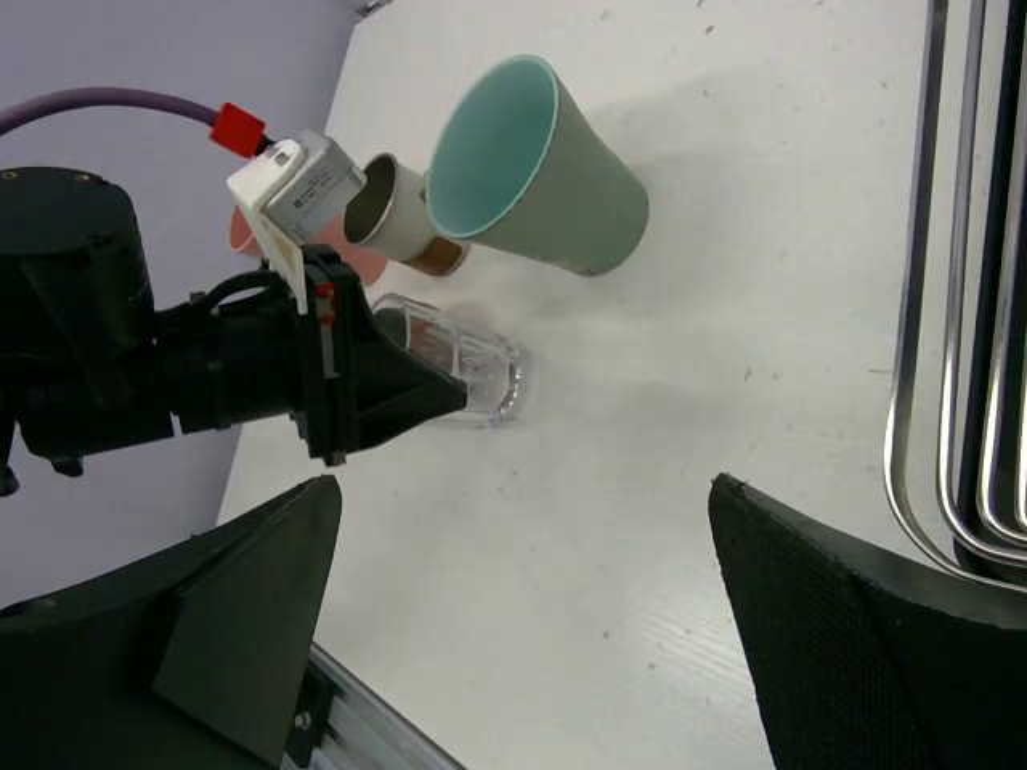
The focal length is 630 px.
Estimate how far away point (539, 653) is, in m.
0.374
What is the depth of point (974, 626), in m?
0.062
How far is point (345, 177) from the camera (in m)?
0.260
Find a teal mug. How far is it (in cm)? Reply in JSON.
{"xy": [519, 132], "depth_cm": 38.5}
